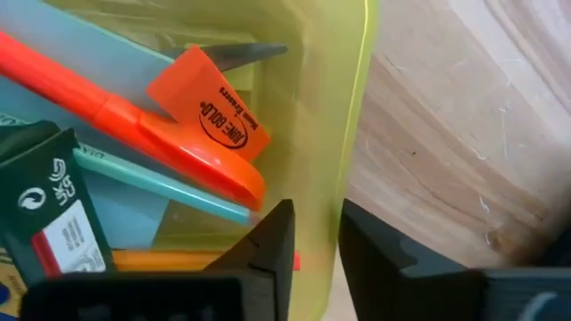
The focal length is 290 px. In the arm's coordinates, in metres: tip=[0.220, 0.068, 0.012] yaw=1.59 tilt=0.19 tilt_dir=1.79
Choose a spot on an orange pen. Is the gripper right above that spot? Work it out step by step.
Orange pen: at (134, 125)
Where the gripper would land: (302, 183)
Error right in the picture ≈ -0.057 m
Error up in the picture ≈ 0.036 m
Picture right, in the arm's axes = (cos(yaw), sin(yaw)) = (cos(1.59), sin(1.59)) = (-0.019, 1.000)
Picture up, in the arm's axes = (-sin(yaw), cos(yaw)) = (-1.000, -0.019)
Move = error right × picture right + error up × picture up = -0.057 × (-0.019, 1.000) + 0.036 × (-1.000, -0.019) = (-0.035, -0.058) m
New position = tip + move = (0.220, 0.068) + (-0.035, -0.058) = (0.185, 0.010) m
Length of the move = √((-0.035)² + (-0.058)²) = 0.068 m
Lined up (within 0.02 m)? 0.068 ≥ 0.02, so no
